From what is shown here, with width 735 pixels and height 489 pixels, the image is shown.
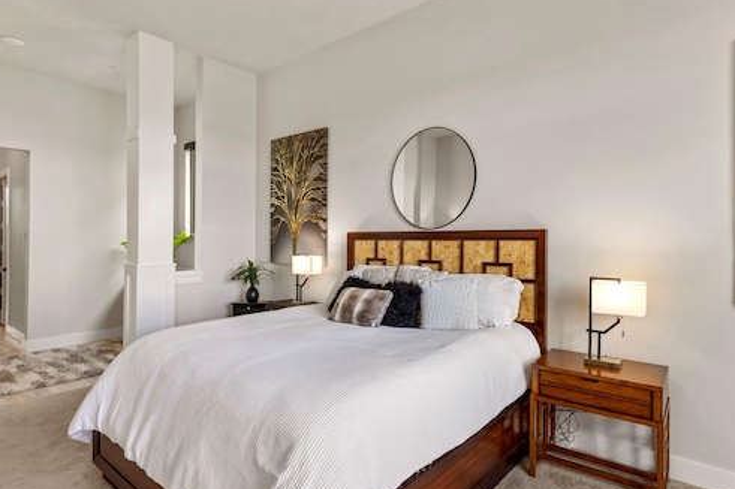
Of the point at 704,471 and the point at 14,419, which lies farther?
the point at 14,419

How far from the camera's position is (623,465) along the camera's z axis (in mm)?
2447

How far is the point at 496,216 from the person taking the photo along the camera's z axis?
310cm

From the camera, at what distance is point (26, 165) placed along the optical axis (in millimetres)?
5689

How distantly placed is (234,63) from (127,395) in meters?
3.82

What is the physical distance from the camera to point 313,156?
14.8 feet

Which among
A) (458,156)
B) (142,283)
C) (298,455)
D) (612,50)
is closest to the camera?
(298,455)

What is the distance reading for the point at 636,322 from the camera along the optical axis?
2.48 metres

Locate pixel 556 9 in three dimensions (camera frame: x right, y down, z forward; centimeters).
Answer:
(126, -156, 276)

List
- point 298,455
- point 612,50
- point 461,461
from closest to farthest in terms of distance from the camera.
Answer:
point 298,455, point 461,461, point 612,50

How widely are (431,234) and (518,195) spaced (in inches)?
30.3

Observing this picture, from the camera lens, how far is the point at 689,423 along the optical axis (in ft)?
7.60

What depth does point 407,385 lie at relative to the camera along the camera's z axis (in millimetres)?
1743

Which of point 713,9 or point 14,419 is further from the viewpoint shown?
point 14,419

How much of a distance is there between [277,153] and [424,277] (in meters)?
2.65

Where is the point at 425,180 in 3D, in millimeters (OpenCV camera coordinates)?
(491, -532, 3547)

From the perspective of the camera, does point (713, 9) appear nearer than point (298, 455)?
No

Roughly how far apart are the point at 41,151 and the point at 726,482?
6.99 m

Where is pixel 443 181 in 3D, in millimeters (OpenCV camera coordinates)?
(617, -502, 3418)

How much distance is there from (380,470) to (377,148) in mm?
2896

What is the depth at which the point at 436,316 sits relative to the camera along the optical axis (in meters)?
2.73

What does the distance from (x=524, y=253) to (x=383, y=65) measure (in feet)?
6.93

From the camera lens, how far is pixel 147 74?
4189mm
